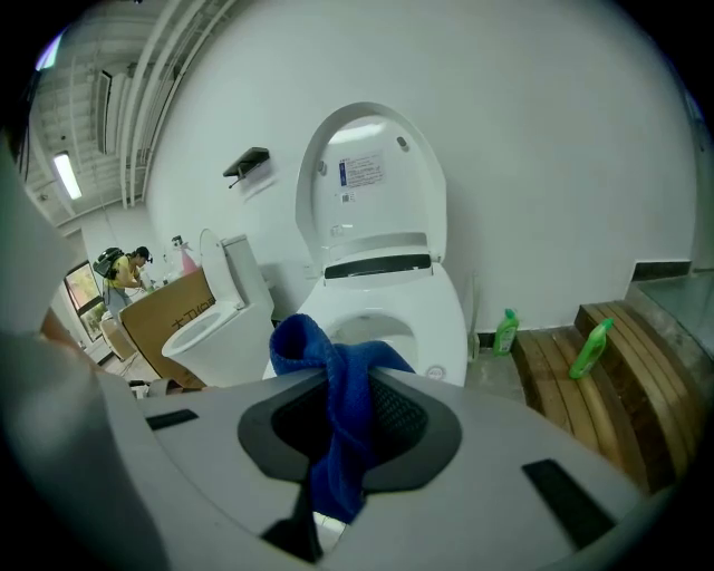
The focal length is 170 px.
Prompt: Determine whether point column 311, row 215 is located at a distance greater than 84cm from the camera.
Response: No.

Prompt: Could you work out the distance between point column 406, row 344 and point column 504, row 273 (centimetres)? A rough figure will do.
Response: Estimated: 47cm.

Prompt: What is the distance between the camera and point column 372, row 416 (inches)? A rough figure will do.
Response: Maybe 3in.

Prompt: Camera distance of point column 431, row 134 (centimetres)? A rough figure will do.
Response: About 42cm from the camera.

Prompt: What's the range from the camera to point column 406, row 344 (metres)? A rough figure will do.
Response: The depth is 0.46m.

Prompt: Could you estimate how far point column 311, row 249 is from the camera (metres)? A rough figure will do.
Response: About 0.54m from the camera.

